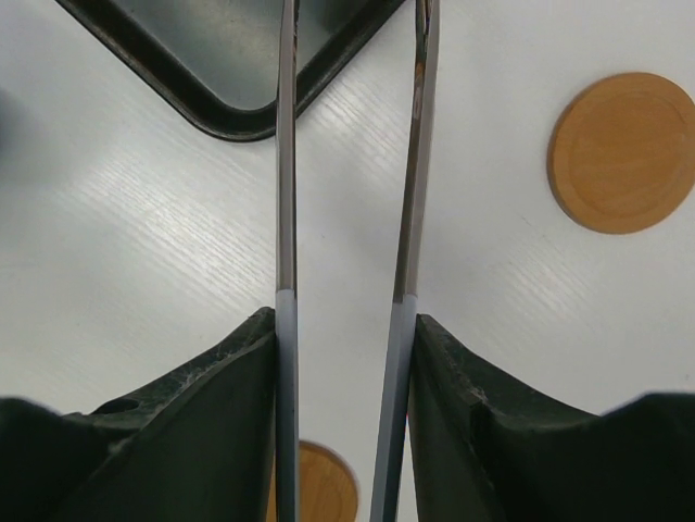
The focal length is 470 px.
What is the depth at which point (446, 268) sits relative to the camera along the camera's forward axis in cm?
27.6

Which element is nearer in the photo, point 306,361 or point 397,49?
point 397,49

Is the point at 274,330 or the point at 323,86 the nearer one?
the point at 274,330

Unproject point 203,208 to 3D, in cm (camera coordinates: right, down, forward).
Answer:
(-8.0, -2.9, 26.2)

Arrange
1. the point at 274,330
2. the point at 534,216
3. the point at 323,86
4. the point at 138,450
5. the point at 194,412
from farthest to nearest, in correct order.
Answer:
the point at 534,216
the point at 323,86
the point at 274,330
the point at 194,412
the point at 138,450

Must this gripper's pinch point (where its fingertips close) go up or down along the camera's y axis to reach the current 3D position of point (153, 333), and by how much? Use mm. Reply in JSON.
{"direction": "down", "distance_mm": 25}

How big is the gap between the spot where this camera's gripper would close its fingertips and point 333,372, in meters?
0.149

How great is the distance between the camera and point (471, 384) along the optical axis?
0.085m

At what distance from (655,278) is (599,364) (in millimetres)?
63

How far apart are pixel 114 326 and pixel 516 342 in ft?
0.797

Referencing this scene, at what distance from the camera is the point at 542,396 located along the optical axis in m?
0.080

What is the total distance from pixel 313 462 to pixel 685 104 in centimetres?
30.3

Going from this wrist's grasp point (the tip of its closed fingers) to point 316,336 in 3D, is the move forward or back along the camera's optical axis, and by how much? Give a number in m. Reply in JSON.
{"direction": "forward", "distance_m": 0.134}

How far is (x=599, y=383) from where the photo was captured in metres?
0.300

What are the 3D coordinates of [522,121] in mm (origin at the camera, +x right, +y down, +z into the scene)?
(98, -78, 258)

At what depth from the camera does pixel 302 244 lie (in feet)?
0.883

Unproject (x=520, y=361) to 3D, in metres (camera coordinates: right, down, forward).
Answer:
(0.109, 0.063, 0.294)

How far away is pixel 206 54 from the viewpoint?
0.793ft

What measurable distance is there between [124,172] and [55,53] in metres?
0.066

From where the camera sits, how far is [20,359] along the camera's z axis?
0.913ft

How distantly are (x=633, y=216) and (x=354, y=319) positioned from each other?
174 mm

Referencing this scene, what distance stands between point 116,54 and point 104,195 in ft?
0.248

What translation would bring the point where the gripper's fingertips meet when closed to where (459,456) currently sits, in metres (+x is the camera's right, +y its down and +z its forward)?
(0.018, 0.012, -0.079)

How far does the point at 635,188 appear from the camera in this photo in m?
0.265

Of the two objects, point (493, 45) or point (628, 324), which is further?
point (628, 324)

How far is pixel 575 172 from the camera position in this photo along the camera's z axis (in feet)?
0.857

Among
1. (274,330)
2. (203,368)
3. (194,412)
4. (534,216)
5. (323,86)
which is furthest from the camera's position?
(534,216)
